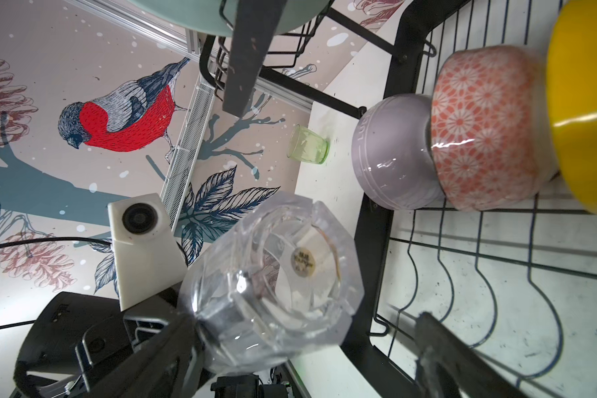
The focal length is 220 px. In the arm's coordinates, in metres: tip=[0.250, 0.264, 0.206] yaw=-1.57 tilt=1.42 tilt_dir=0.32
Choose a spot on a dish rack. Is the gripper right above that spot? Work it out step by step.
Dish rack: at (514, 274)
Going straight down, the gripper lands at: (544, 357)
Error right in the picture: about 0.013 m, ignoring height (the point only appears left of the landing spot because of the viewpoint)
Error up in the picture: about 0.051 m
Picture right, in the arm's axes = (cos(yaw), sin(yaw)) = (cos(-1.57), sin(-1.57)) = (0.001, -1.000)
Picture up, in the arm's axes = (-sin(yaw), cos(yaw)) = (1.000, 0.001)
Move = error right * picture right + error up * picture up = 0.013 * (0.001, -1.000) + 0.051 * (1.000, 0.001) = (0.051, -0.013) m
Goal = tip + move = (0.250, 0.264) + (0.051, -0.013) = (0.301, 0.251) m
Distance to move = sqrt(0.051^2 + (-0.013)^2) = 0.053 m
Lined up (within 0.02 m)? 0.053 >= 0.02, so no
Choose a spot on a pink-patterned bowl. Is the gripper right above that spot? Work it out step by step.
Pink-patterned bowl: at (492, 148)
Going straight down, the gripper lands at: (544, 357)
Error right in the picture: about 0.072 m, ignoring height (the point only appears left of the landing spot because of the viewpoint)
Error up in the picture: about 0.079 m
Picture right, in the arm's axes = (cos(yaw), sin(yaw)) = (cos(-1.57), sin(-1.57)) = (0.001, -1.000)
Picture up, in the arm's axes = (-sin(yaw), cos(yaw)) = (1.000, 0.001)
Move = error right * picture right + error up * picture up = 0.072 * (0.001, -1.000) + 0.079 * (1.000, 0.001) = (0.079, -0.072) m
Goal = tip + move = (0.250, 0.264) + (0.079, -0.072) = (0.329, 0.192) m
Distance to move = sqrt(0.079^2 + (-0.072)^2) = 0.107 m
Lined up (within 0.02 m)? 0.107 >= 0.02, so no
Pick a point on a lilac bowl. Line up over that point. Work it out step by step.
Lilac bowl: at (393, 165)
Going straight down, the gripper lands at: (544, 357)
Error right in the picture: about 0.014 m, ignoring height (the point only appears left of the landing spot because of the viewpoint)
Error up in the picture: about 0.124 m
Picture right, in the arm's axes = (cos(yaw), sin(yaw)) = (cos(-1.57), sin(-1.57)) = (0.001, -1.000)
Picture up, in the arm's axes = (-sin(yaw), cos(yaw)) = (1.000, 0.001)
Move = error right * picture right + error up * picture up = 0.014 * (0.001, -1.000) + 0.124 * (1.000, 0.001) = (0.124, -0.014) m
Goal = tip + move = (0.250, 0.264) + (0.124, -0.014) = (0.374, 0.250) m
Distance to move = sqrt(0.124^2 + (-0.014)^2) = 0.125 m
Lined up before the move (within 0.02 m)? 0.125 >= 0.02, so no
